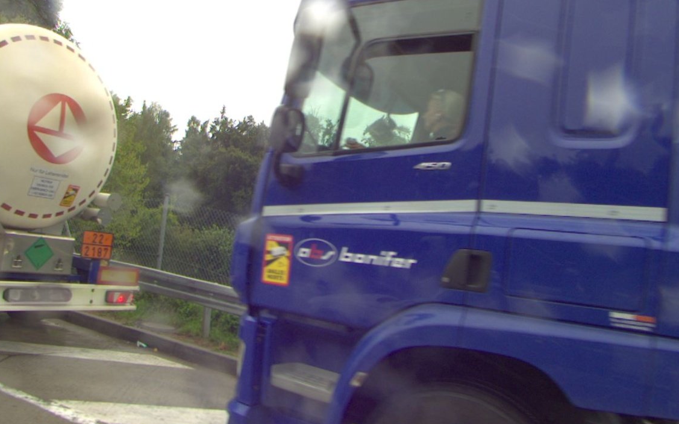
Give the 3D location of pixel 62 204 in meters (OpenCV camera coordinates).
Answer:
(-2.95, -0.08, 6.06)

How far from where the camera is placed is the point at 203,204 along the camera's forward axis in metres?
61.3

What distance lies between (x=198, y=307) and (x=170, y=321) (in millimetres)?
454

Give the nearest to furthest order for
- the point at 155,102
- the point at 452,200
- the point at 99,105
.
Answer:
1. the point at 452,200
2. the point at 99,105
3. the point at 155,102

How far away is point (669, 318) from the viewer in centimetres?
230

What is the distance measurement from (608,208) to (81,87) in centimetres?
537

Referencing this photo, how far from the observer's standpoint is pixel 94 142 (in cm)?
622

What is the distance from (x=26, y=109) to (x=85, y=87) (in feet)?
2.48

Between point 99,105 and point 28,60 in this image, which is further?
point 99,105

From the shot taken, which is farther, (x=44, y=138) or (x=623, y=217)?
(x=44, y=138)

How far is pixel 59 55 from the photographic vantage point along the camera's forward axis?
5899mm

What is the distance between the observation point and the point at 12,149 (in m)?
5.47

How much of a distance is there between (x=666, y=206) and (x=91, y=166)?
5571 millimetres

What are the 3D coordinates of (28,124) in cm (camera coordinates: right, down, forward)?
(-302, -82, 553)

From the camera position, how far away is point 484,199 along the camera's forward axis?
2.60 meters

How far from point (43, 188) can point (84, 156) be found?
55cm

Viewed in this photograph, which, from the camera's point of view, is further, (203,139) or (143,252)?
(203,139)

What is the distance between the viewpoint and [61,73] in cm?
584

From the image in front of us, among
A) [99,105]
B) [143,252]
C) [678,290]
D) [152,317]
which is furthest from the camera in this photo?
[143,252]

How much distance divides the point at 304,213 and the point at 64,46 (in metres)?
4.35

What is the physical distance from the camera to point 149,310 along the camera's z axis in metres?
8.62

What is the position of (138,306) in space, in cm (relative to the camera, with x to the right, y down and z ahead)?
(-302, 137, 861)

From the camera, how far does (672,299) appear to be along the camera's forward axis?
231 centimetres
